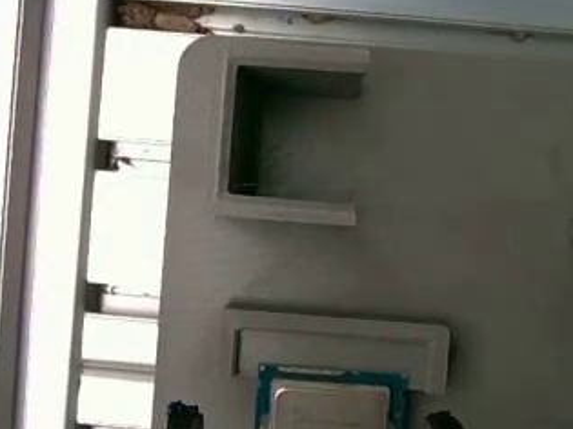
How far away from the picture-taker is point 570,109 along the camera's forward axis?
0.627ft

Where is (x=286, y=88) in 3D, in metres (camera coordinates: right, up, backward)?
(0.000, 0.032, -0.183)

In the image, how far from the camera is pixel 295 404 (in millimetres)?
180

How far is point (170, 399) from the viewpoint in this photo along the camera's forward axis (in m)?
0.194

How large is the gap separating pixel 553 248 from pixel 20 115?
150 mm

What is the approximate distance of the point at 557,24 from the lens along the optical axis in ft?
0.649

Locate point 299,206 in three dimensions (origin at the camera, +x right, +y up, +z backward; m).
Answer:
(0.003, 0.002, -0.156)

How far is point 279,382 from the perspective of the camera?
0.594ft

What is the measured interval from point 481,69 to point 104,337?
0.126 meters

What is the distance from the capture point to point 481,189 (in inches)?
7.55

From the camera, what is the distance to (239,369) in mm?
185

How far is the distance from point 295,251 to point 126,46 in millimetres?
74

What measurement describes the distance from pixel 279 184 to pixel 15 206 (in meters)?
0.075

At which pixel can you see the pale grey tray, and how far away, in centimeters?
(524, 179), 19.2 centimeters

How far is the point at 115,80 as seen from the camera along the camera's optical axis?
7.88 inches
